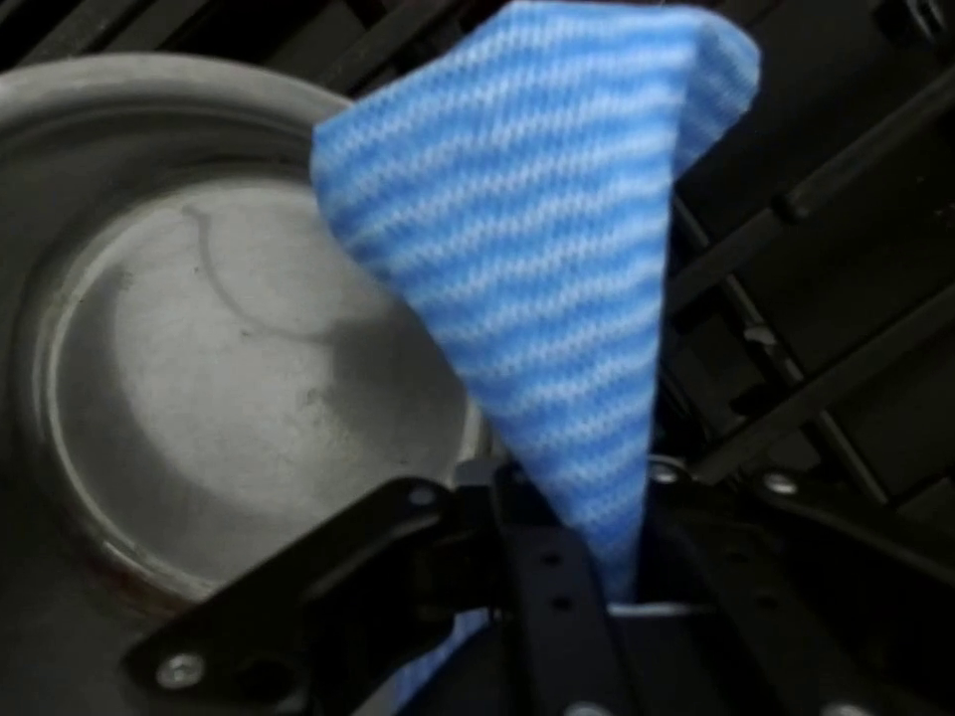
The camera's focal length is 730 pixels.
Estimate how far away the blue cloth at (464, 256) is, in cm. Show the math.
Actual size ≈ 5.4 cm
Edge pixels: (328, 223), (663, 306)
Apparent size = √((663 - 328)² + (306 - 223)²) = 345 px
Depth = focal length × actual size / apparent size = 730 × 5.4 / 345 = 11.4 cm
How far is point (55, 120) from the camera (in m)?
0.129
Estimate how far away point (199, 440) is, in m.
0.202
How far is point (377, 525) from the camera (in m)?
0.111
